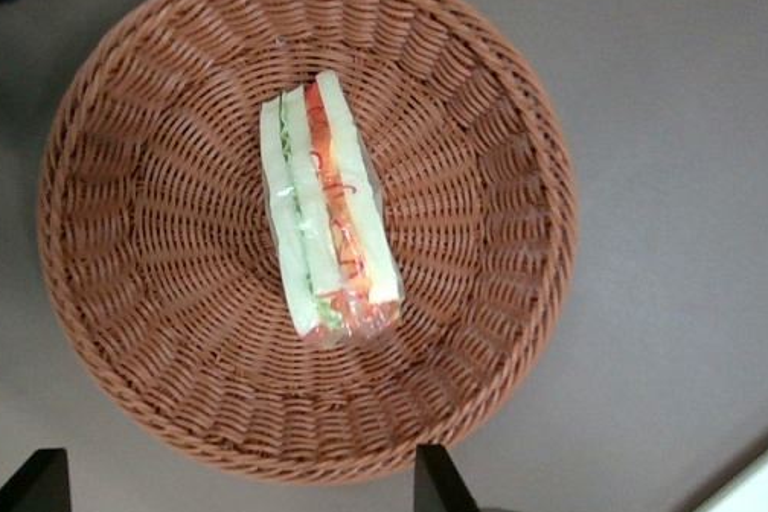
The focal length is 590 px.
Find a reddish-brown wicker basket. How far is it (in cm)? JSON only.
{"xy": [160, 261], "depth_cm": 37.1}
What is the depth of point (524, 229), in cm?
33.2
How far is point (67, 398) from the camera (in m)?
0.405
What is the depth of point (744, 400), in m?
0.387
